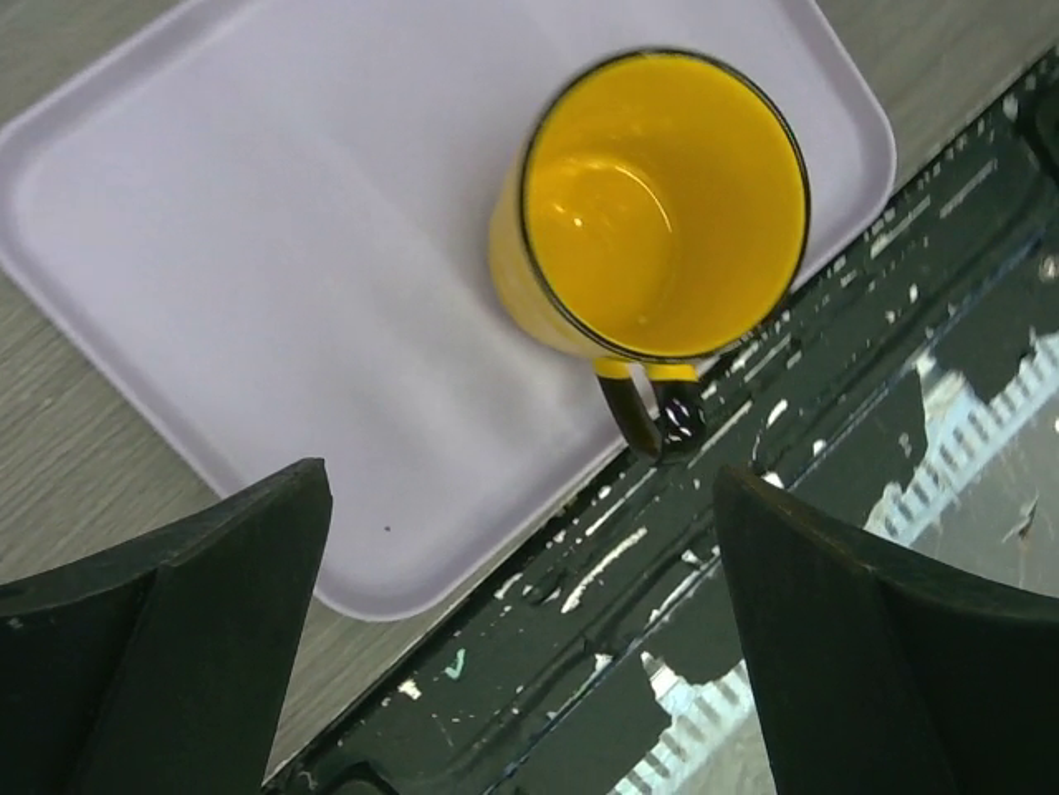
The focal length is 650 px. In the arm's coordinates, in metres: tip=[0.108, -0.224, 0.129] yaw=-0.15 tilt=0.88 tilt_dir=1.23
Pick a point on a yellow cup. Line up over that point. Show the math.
Yellow cup: pixel (649, 231)
Where the gripper would land: (460, 437)
Gap right in the picture ≈ 0.073 m
Gap up in the picture ≈ 0.083 m
Picture right, in the arm's axes = (cos(yaw), sin(yaw)) = (cos(-0.15), sin(-0.15)) = (0.989, -0.149)
Picture up, in the arm's axes = (-sin(yaw), cos(yaw)) = (0.149, 0.989)
Move = gap right · picture right + gap up · picture up = 0.073 · (0.989, -0.149) + 0.083 · (0.149, 0.989) = (0.085, 0.071) m
Goal = tip + move = (0.108, -0.224) + (0.085, 0.071) = (0.193, -0.153) m
Distance to move = √(0.085² + 0.071²) = 0.111 m
Lined up already (within 0.02 m)? 0.111 ≥ 0.02, so no
